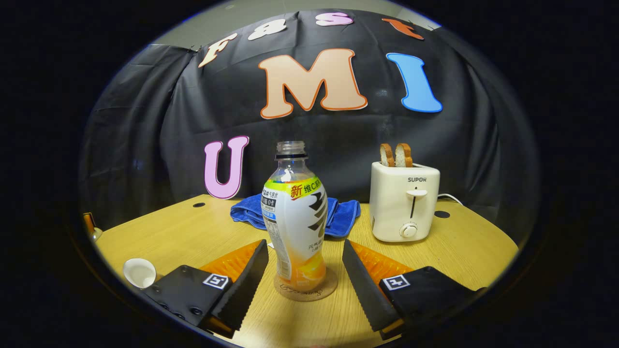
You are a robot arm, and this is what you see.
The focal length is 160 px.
### Report the depth value at the table @ x=193, y=232. Use inches. No need to be exact.
11

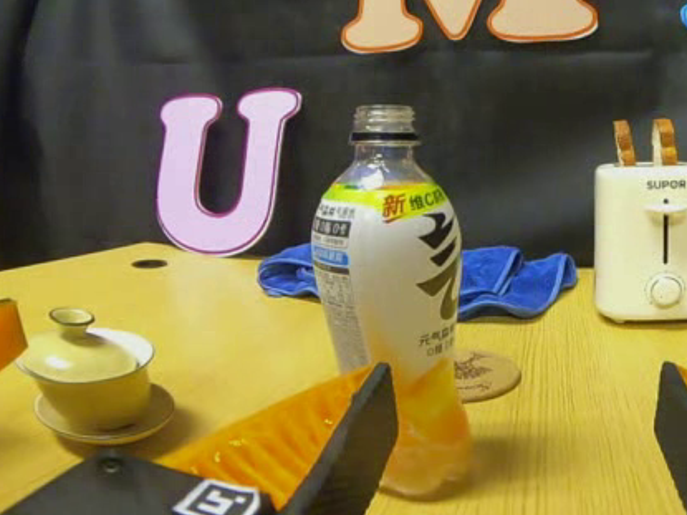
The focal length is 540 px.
### Report the depth value at the spot at pixel x=297, y=50. Use inches. No need to be exact.
29

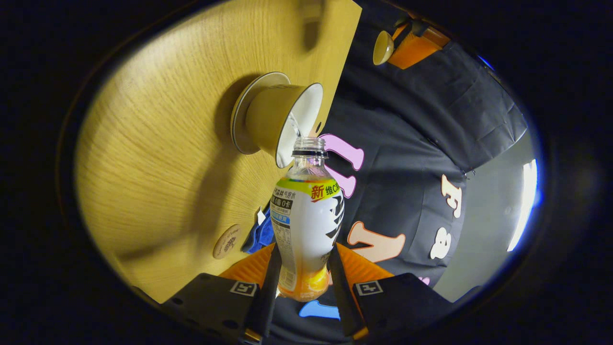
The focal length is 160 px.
### Report the depth value at the bottle @ x=306, y=220. Use inches. No need to be exact.
3

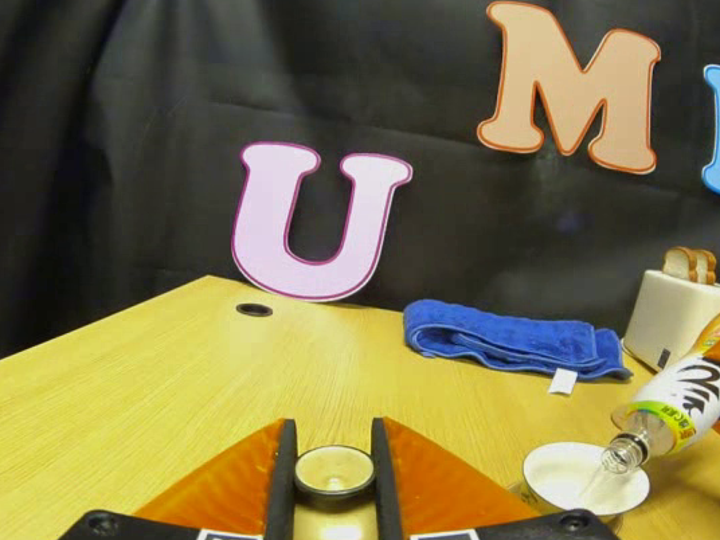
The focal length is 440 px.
### Report the depth value at the table @ x=110, y=411. Use inches. No need to be exact.
11

